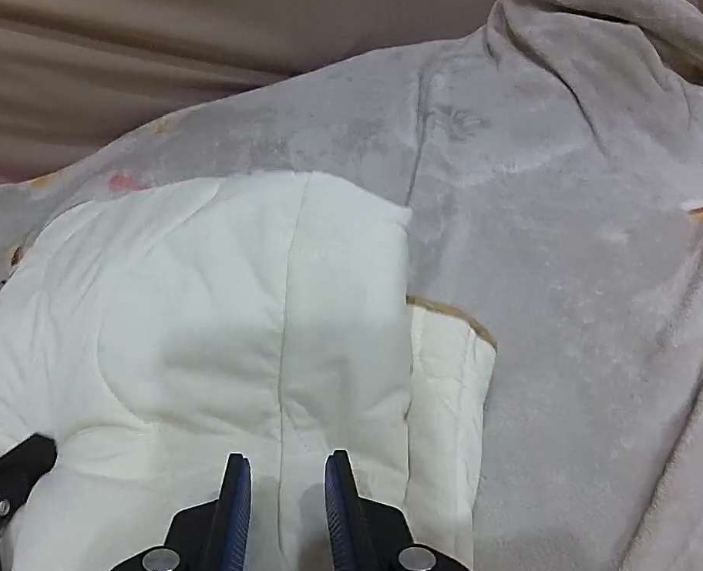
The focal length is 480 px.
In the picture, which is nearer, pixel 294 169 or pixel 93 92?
pixel 294 169

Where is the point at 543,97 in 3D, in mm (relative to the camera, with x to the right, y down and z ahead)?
(182, -179, 400)

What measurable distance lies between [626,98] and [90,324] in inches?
17.93

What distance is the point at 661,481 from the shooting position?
15.4 cm

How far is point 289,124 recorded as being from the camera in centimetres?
46.3

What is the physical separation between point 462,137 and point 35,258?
330 millimetres

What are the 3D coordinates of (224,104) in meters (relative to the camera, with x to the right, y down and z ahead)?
(-0.142, -0.219, 0.527)

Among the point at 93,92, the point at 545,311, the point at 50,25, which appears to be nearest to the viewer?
the point at 545,311

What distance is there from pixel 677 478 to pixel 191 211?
22.2cm

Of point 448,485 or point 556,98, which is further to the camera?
point 556,98

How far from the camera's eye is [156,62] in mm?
521

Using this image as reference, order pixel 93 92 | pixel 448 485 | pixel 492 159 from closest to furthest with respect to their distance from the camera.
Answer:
1. pixel 448 485
2. pixel 492 159
3. pixel 93 92

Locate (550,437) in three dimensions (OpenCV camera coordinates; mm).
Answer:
(87, 61, 184)

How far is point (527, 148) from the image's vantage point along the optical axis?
368 millimetres

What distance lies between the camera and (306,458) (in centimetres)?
12.7

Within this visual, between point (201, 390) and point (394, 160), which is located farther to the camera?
point (394, 160)

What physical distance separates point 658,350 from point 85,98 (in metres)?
0.658

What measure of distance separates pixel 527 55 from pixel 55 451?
0.500 meters

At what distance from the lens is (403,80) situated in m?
0.473

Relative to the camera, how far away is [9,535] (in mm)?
111

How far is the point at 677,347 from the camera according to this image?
0.670 feet

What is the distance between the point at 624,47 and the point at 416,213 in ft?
0.993

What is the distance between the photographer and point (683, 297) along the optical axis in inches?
9.01
